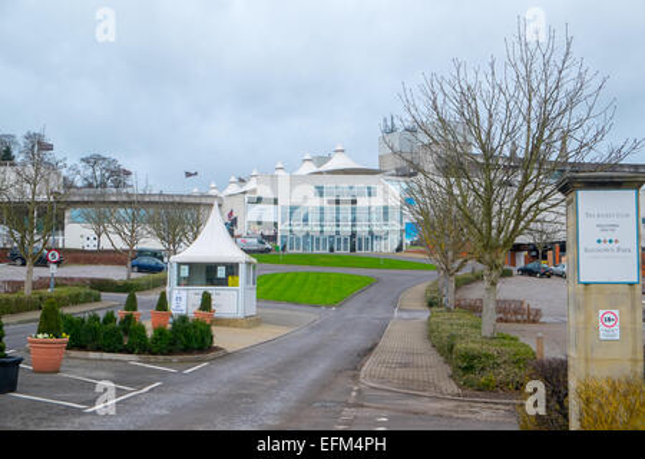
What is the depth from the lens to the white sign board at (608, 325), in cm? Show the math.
Opposite edges: (608, 309), (608, 340)
True size across the line of sight ≈ 38.5 cm
Size in pixels = 340 - 309 = 31 px
Focal length ≈ 630 px
Distance = focal length × true size / size in pixels = 630 × 38.5 / 31 = 782.4 cm
